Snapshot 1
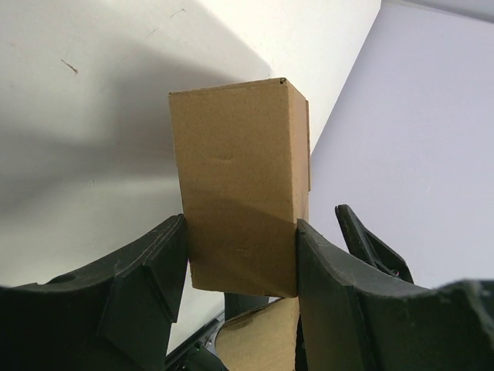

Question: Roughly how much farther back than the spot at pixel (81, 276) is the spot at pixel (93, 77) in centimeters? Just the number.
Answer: 6.7

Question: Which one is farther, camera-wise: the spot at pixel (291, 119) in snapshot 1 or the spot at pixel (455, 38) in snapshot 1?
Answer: spot at pixel (455, 38) in snapshot 1

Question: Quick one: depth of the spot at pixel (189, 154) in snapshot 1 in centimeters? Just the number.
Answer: 12.7

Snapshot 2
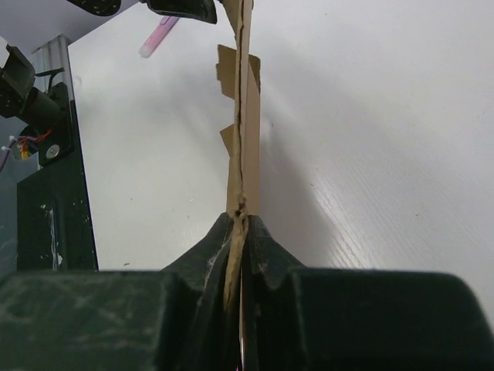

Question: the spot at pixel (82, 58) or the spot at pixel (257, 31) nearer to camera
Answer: spot at pixel (257, 31)

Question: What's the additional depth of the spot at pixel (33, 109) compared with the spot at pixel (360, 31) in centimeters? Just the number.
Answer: 7.6

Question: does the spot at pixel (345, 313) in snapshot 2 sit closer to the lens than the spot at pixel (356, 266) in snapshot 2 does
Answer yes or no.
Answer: yes

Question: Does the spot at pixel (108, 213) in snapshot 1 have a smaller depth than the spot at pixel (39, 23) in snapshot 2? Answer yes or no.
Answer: yes

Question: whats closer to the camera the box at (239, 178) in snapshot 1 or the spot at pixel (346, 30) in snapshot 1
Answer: box at (239, 178) in snapshot 1

